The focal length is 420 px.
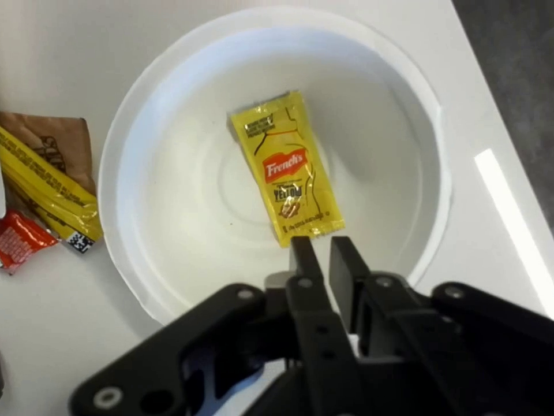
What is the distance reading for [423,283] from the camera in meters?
0.272

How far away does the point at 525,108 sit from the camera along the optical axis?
1152 millimetres

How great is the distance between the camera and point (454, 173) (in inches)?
10.11

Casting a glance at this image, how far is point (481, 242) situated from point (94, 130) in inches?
9.29

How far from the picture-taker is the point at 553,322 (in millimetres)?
112

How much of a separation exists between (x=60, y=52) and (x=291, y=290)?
16.5 centimetres

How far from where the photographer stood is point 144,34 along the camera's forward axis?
20.3 centimetres

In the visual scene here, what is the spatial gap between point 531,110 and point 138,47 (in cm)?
121.1

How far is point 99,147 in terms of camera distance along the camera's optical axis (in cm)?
21.1

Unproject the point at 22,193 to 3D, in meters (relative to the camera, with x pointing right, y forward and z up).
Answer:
(-0.123, 0.196, 0.007)

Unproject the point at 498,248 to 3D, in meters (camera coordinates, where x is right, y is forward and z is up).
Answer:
(0.138, 0.277, -0.026)

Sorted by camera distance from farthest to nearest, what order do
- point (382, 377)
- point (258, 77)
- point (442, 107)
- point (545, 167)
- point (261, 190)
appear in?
1. point (545, 167)
2. point (442, 107)
3. point (261, 190)
4. point (258, 77)
5. point (382, 377)

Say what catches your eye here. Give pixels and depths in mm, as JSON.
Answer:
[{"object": "small mustard packet", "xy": [287, 170], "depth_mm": 207}, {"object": "white bowl", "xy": [186, 173], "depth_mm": 205}]

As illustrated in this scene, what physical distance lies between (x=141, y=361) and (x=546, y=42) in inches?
51.96

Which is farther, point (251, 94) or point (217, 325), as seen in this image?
point (251, 94)

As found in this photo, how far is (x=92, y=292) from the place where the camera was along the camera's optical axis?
0.230m

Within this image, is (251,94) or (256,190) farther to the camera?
(256,190)

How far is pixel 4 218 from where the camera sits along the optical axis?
0.200m
